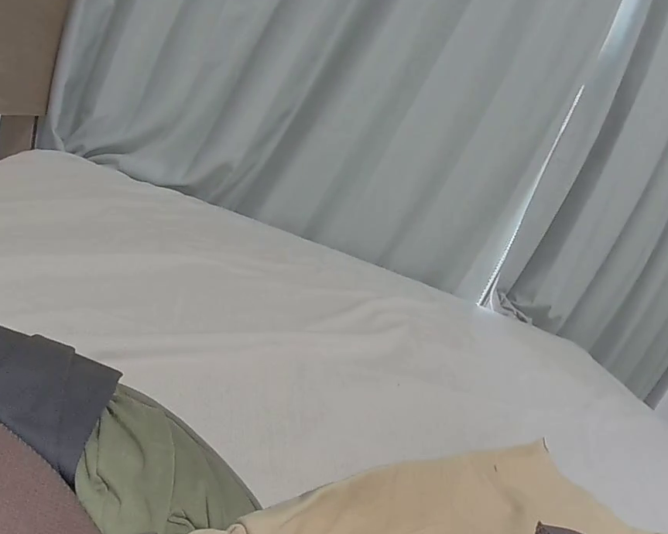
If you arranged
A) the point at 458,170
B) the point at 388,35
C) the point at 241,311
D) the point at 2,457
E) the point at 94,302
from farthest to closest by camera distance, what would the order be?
the point at 458,170, the point at 388,35, the point at 241,311, the point at 94,302, the point at 2,457

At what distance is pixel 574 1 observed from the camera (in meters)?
1.039

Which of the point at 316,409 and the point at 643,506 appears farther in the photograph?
the point at 643,506

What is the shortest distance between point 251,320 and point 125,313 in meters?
0.158

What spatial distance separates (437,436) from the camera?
1.317 feet

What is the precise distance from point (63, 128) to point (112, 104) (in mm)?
139

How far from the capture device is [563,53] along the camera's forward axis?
3.587 ft

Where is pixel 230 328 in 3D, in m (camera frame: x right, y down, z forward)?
(-0.117, 0.067, 0.441)

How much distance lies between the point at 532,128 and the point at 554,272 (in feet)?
1.681

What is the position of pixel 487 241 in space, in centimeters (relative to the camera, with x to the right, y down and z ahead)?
(50.2, -9.5, 128.4)

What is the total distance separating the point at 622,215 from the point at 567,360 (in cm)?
61.9

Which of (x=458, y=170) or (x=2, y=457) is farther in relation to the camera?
(x=458, y=170)

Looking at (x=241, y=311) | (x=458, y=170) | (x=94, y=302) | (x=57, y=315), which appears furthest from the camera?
(x=458, y=170)

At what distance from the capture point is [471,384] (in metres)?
0.592

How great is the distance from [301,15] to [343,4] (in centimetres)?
12.2

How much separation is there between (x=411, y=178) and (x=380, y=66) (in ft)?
1.061

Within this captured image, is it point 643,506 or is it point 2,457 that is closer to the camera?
point 2,457

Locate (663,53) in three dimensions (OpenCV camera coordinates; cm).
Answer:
(113.1, -79.7, 109.5)

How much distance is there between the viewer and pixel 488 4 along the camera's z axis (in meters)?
1.015

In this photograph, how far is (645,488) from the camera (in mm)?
470

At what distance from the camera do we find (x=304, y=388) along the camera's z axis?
38.7cm

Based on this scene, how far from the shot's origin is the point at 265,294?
59.0cm

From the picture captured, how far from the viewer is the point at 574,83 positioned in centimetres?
113.1
